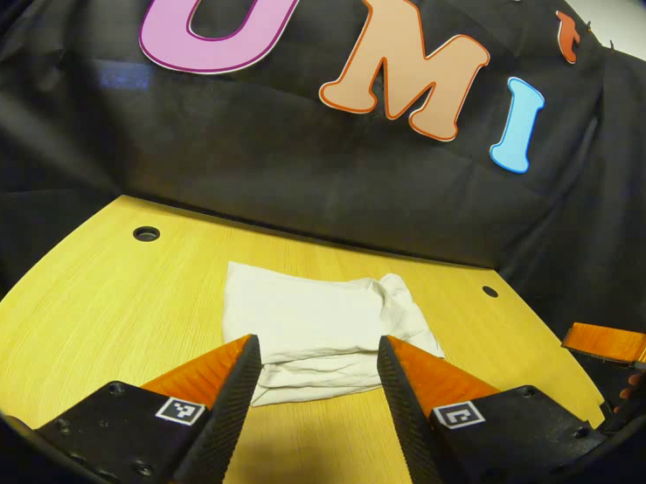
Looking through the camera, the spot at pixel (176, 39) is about eleven inches away.
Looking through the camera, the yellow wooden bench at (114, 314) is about eleven inches away.
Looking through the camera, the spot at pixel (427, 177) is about twenty-two inches away.
